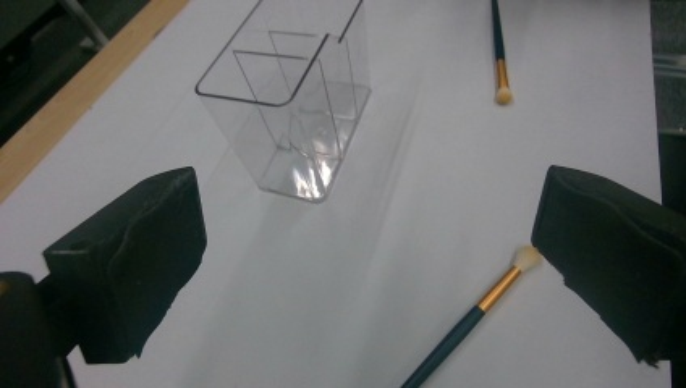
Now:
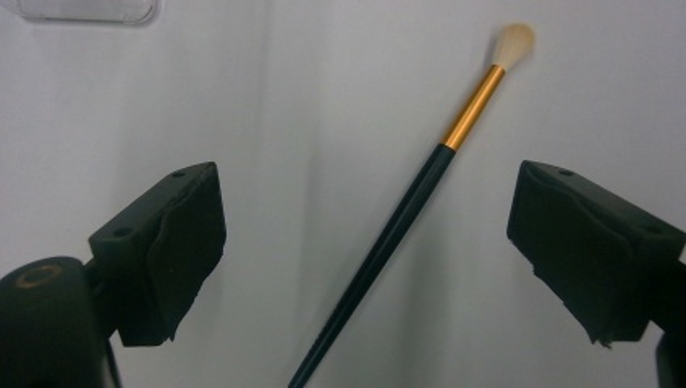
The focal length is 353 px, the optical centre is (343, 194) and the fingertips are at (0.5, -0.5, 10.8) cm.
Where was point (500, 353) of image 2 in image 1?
out of view
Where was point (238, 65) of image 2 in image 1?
[362, 233]
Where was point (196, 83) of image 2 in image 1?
[336, 237]
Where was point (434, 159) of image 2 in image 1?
[470, 314]
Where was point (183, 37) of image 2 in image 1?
[336, 213]
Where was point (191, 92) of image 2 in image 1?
[332, 242]
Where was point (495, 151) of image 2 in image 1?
[514, 319]
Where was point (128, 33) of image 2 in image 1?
[307, 206]
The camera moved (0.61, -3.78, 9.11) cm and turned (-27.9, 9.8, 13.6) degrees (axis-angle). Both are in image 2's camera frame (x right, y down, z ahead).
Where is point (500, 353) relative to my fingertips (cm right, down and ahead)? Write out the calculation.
Match in image 1: out of view, so can't triangulate
Depth ≈ 13.6 cm
Right of the camera = (x − centre x) × depth ÷ focal length = (500 − 343) × 13.6 ÷ 353 = 6.0 cm
Down from the camera = (y − centre y) × depth ÷ focal length = (353 − 194) × 13.6 ÷ 353 = 6.1 cm
Offset = (right, down, depth) − fingertips = (6.0, 6.1, 13.6) − (0.5, -0.5, 10.8) = (5.5, 6.6, 2.8) cm
Would closing now pinch that exact spot? no
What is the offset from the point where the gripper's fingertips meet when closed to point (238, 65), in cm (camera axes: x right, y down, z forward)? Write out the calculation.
Match in image 1: (362, 233)
Lens distortion: small
With the camera's turn undone = (362, 233) rotated by (27.9, -9.8, -13.6) degrees = (287, 57)
Shift in x = 287 − 238 = 49 px
Pixels from centre = 287 − 343 = -56 px
Depth = (focal length × move right − pixels from centre × move ahead) ÷ shift = (353 × 0.61 − (-56) × 9.11) ÷ 49 = (215.33 − (-510.16)) ÷ 49 = 725.49 ÷ 49 = 14.8 cm
Right of the camera = (x − centre x) × depth ÷ focal length = (238 − 343) × 14.8 ÷ 353 = -4.4 cm
Down from the camera = (y − centre y) × depth ÷ focal length = (65 − 194) × 14.8 ÷ 353 = -5.4 cm
Offset = (right, down, depth) − fingertips = (-4.4, -5.4, 14.8) − (0.5, -0.5, 10.8) = (-4.9, -4.9, 4.0) cm
Would closing now pinch that exact spot? no
